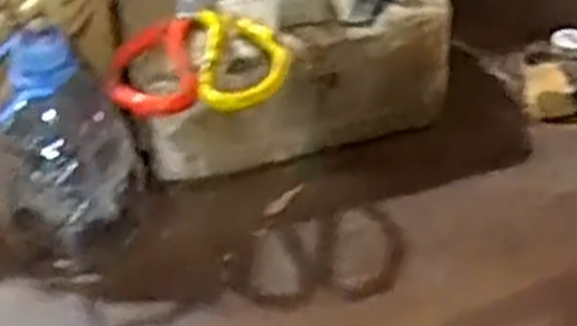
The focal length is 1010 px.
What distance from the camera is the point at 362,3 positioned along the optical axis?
0.71 metres

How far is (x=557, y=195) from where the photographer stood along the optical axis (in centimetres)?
67.3

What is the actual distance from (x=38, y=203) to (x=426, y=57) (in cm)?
27.6

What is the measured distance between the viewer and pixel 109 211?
641mm

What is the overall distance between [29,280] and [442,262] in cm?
25.8

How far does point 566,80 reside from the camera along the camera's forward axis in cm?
76.0

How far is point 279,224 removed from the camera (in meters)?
0.68

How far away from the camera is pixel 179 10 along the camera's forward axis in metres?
0.69

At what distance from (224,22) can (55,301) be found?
0.669 feet

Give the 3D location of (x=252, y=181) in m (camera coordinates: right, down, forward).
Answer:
(-0.024, 0.012, 0.691)

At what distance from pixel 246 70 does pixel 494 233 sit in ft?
0.64

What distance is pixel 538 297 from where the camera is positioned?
24.24 inches

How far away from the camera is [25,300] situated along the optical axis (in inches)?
24.70

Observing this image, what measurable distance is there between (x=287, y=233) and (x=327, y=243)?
0.03m

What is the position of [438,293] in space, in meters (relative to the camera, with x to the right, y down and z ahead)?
(0.093, 0.081, 0.620)

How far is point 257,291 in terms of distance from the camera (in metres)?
0.64

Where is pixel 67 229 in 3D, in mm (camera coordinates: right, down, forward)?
(-134, 40, 635)
